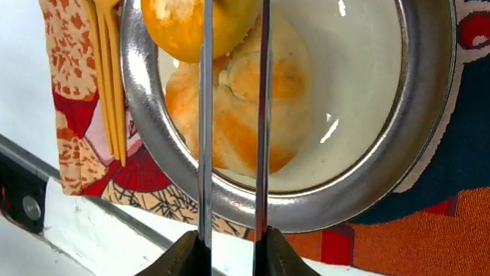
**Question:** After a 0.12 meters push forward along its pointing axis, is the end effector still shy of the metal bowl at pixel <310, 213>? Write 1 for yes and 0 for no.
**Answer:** 0

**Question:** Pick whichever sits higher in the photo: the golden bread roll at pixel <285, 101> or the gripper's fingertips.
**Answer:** the golden bread roll at pixel <285, 101>

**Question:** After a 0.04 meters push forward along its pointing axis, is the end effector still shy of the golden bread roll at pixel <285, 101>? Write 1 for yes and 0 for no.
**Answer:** 1

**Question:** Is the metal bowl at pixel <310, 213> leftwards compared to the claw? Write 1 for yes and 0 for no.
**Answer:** 0

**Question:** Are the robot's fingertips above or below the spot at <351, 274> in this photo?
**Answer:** above

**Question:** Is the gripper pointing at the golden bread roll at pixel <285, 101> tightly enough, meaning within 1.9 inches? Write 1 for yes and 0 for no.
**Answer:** 1

